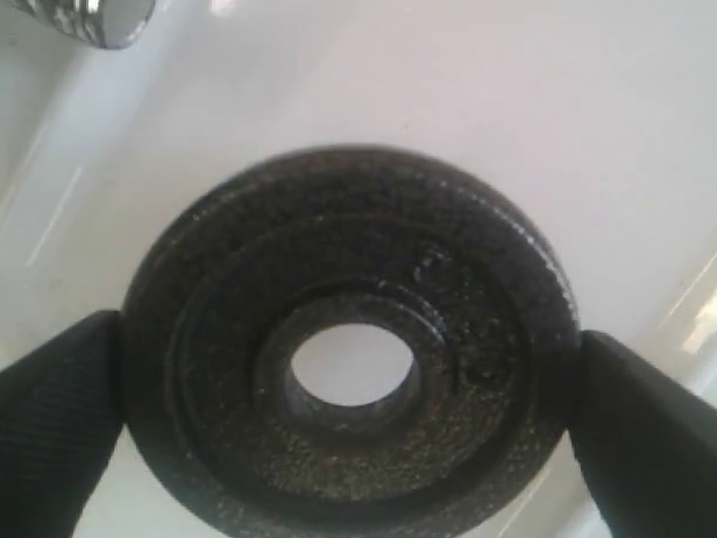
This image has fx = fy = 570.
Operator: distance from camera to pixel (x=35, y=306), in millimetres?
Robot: 212
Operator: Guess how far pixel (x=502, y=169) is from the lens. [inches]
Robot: 7.3
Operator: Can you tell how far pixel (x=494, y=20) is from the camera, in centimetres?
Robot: 17.9
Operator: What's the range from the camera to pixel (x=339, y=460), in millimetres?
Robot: 106
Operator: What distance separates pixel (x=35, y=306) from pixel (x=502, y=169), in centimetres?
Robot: 17.3
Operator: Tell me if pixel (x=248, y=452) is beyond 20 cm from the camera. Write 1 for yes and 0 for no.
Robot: 0
